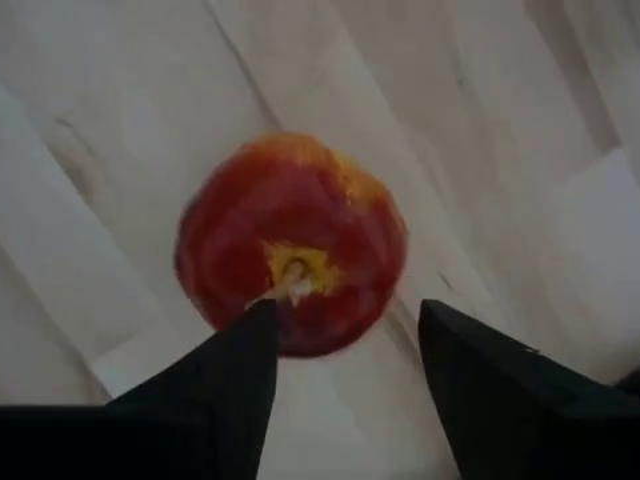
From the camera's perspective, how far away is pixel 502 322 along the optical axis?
0.737 feet

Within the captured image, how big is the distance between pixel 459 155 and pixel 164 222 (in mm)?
141

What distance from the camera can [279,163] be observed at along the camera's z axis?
0.404 ft

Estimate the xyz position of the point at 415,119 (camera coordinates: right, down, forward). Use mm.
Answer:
(44, -56, 201)

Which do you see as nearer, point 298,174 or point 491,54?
point 298,174

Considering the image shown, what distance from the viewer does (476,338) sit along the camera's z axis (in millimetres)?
83

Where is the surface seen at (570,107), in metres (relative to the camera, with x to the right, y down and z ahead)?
(0.119, -0.063, 0.208)

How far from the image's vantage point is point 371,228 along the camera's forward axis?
0.131 meters

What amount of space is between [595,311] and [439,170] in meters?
0.116

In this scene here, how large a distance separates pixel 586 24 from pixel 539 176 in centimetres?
7.1

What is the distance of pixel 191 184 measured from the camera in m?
0.196

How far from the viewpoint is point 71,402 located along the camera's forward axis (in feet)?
0.685

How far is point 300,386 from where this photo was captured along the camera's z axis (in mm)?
220

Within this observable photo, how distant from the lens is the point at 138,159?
0.191 meters

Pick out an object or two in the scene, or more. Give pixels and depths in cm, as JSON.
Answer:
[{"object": "red-yellow apple", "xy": [290, 240], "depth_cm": 12.2}, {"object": "wooden table", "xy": [28, 159], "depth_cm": 18.6}]

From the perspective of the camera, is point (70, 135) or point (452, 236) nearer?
point (70, 135)

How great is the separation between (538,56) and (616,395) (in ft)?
0.607

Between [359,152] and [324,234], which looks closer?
[324,234]
